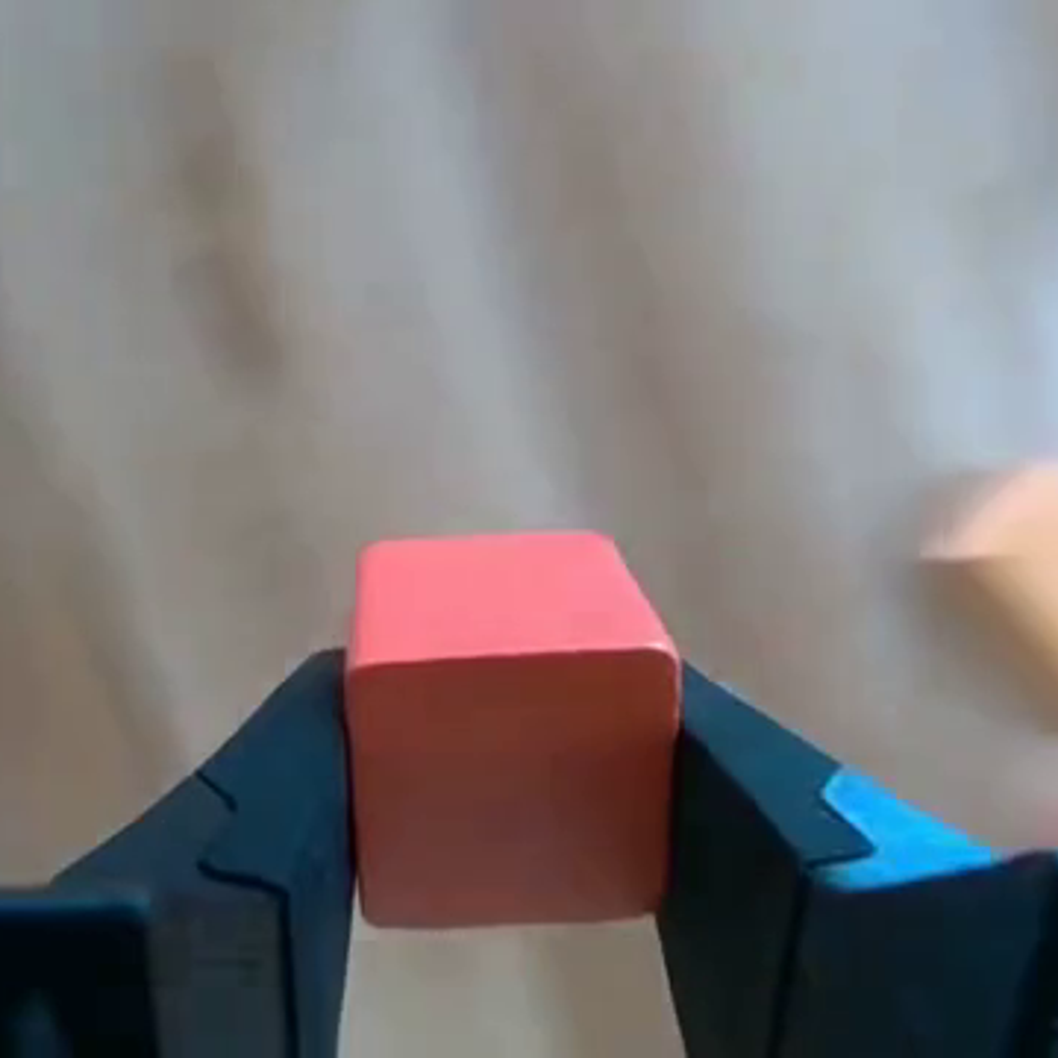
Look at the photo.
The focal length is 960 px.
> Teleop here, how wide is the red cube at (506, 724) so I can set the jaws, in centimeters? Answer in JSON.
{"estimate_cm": 2.9}
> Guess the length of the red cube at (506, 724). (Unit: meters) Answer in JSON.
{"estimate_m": 0.041}
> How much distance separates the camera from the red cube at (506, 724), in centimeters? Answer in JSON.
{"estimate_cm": 8.3}
